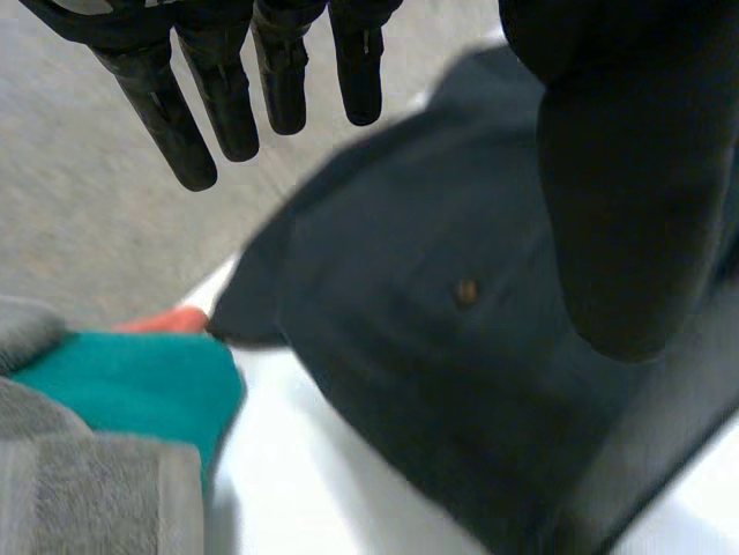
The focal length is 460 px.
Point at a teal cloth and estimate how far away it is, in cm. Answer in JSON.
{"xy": [127, 386], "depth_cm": 27.5}
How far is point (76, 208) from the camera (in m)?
0.575
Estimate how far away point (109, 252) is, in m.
0.602
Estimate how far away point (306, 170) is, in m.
0.717
